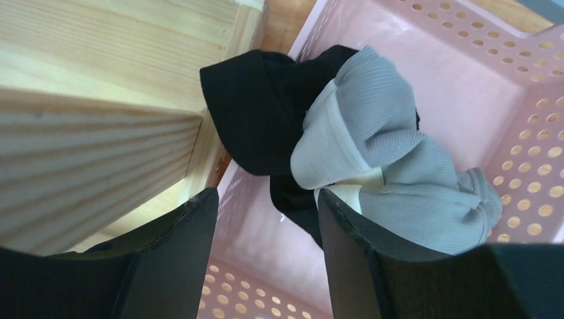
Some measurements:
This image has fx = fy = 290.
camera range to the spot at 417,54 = 25.4 cm
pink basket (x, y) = 465,87
